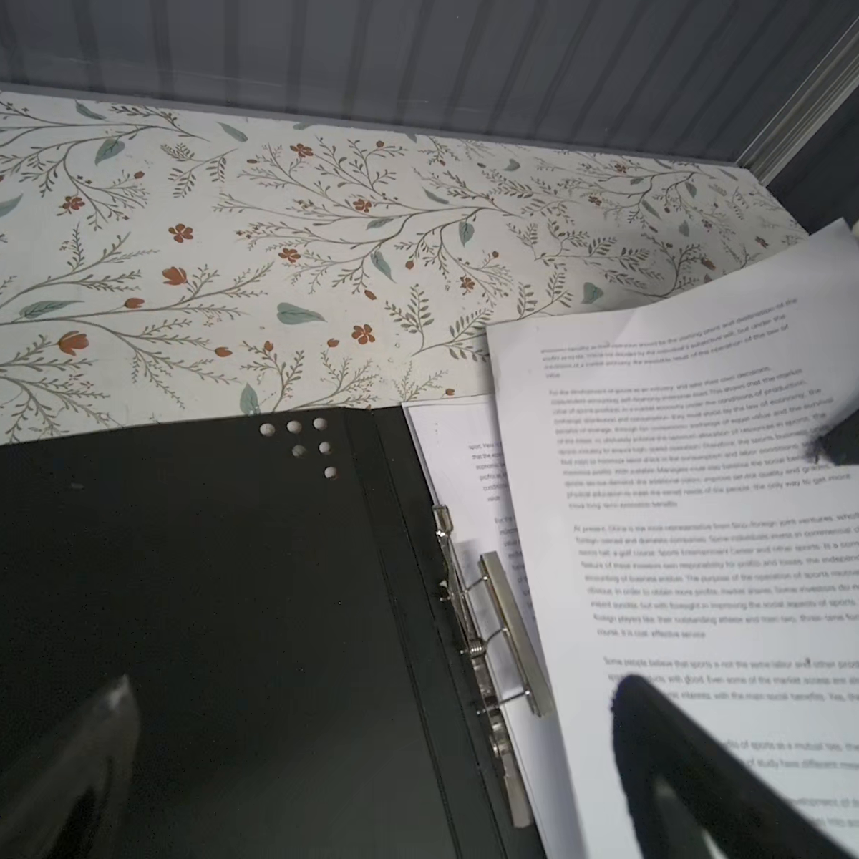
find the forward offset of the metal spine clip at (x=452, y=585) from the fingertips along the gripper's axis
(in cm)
12.0 cm.
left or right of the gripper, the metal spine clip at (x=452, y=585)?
Right.
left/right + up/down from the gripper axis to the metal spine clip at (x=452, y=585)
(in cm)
4.1 cm right and 8.4 cm down.
